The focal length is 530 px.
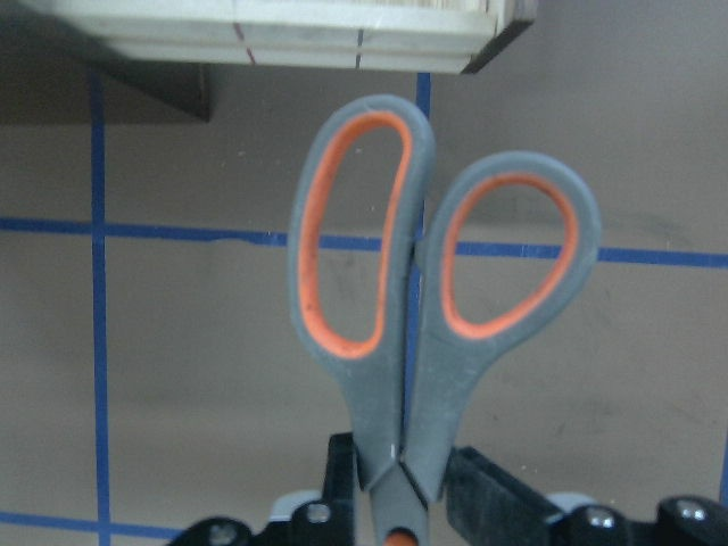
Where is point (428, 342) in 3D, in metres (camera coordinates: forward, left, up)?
(0.139, -0.016, -0.018)

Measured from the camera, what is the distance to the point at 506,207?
374 millimetres

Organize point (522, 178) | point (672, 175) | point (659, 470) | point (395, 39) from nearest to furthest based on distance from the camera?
point (522, 178)
point (395, 39)
point (672, 175)
point (659, 470)

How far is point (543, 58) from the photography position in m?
0.36

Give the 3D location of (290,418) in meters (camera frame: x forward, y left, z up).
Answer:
(0.403, 0.057, -0.109)

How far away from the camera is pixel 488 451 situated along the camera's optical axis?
1.296 ft

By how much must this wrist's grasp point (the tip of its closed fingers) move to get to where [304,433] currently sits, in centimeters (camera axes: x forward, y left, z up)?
(24.3, 5.9, -6.4)

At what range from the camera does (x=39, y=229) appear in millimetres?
399

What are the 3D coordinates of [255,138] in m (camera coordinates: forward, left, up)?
(0.381, 0.079, 0.098)

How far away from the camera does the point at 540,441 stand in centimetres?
39.1

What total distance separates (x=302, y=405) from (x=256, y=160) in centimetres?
18.5

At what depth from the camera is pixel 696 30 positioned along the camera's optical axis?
0.35m

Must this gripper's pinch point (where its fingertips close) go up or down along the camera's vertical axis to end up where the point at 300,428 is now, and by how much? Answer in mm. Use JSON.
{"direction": "down", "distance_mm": 59}

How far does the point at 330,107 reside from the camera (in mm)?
375

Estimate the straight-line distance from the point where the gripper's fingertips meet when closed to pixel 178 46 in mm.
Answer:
206

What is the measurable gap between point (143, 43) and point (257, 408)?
0.872ft

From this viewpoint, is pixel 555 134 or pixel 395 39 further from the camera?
pixel 555 134

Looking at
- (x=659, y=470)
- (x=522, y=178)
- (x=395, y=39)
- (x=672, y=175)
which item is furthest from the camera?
(x=659, y=470)

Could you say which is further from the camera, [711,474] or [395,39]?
[711,474]

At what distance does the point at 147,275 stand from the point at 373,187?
0.18 metres

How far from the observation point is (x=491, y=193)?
37.4 cm

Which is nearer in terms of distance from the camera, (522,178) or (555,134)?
(522,178)

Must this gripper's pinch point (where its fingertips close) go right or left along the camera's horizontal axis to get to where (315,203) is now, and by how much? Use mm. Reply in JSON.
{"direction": "left", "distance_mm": 26}

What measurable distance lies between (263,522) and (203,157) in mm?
284

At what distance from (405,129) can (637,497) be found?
1.236 ft

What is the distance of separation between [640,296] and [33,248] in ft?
1.48

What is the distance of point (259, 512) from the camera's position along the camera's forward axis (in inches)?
16.27
